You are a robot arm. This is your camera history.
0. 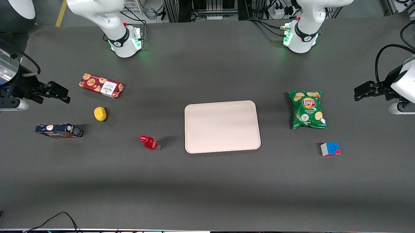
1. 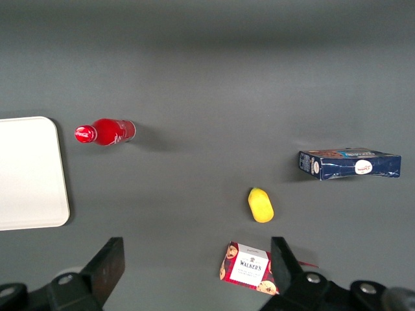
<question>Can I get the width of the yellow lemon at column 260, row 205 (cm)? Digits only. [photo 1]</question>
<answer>4.7</answer>
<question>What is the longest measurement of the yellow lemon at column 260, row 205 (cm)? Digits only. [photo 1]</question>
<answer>8.0</answer>
